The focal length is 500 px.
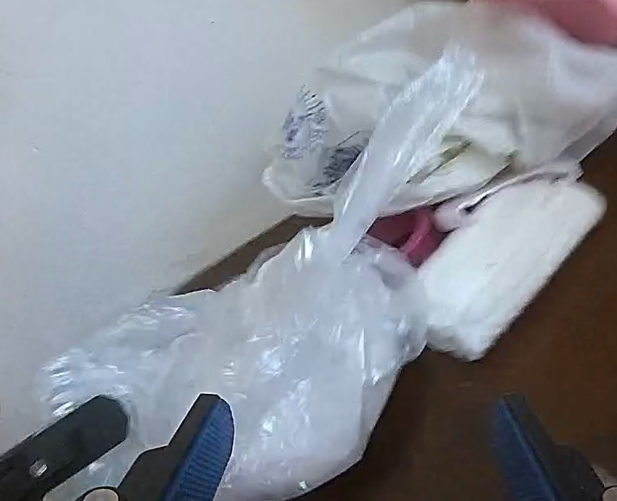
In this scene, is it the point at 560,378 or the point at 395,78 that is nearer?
the point at 560,378

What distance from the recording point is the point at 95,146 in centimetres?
32.2

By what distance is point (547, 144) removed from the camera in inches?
6.63

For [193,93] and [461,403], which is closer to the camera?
[461,403]

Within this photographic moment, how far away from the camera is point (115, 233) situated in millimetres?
361

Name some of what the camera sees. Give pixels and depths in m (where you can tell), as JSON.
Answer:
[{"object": "clear plastic bag", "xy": [273, 353]}, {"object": "white wall", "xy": [2, 39], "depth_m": 0.269}]

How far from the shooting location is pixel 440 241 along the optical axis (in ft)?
0.65

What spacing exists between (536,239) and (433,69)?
0.07m

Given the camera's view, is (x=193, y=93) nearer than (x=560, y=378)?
No

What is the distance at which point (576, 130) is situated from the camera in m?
0.16

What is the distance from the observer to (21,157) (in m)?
0.33

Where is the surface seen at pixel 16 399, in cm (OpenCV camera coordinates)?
(-33.6, 16.2, 47.9)

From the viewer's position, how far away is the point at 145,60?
28.3cm

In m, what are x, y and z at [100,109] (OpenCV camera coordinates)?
(-0.140, -0.094, 0.304)

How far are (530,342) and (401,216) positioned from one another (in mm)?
87

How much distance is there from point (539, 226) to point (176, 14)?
0.23 m

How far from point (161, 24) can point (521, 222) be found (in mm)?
232

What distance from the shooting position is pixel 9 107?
11.84 inches
